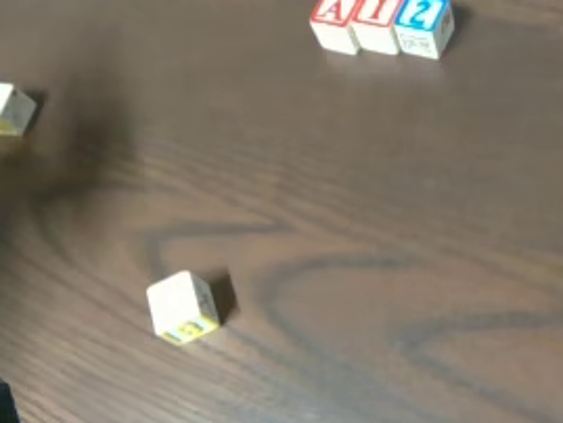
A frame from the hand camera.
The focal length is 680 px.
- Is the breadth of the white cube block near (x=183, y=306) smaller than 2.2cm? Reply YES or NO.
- NO
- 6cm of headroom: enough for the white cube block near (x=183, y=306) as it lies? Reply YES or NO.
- YES
